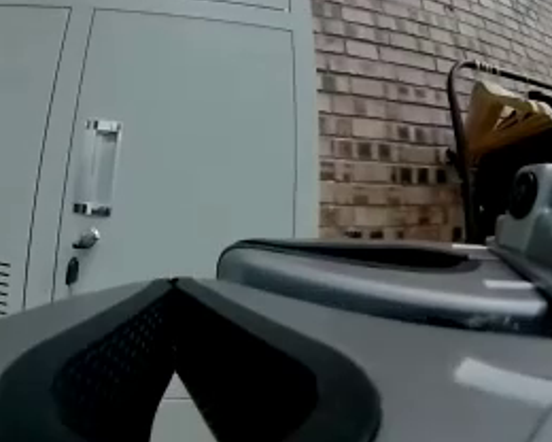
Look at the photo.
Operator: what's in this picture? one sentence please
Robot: a pale grey metal cabinet with a handle and a lock stands against a brick wall, with dark grey gripper parts in the foreground and some equipment on the right.
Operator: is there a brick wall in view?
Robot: yes, there's a brick wall behind the equipment on the right.
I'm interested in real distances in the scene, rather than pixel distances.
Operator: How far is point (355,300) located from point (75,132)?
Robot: 33.0 centimetres
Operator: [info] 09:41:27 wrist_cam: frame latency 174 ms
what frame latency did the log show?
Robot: the log showed a frame latency of 174 ms.
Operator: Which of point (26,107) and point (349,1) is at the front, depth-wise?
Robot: Point (26,107)
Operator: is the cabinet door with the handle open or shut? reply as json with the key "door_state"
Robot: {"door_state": "shut"}
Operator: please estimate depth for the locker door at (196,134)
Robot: 34.2 centimetres
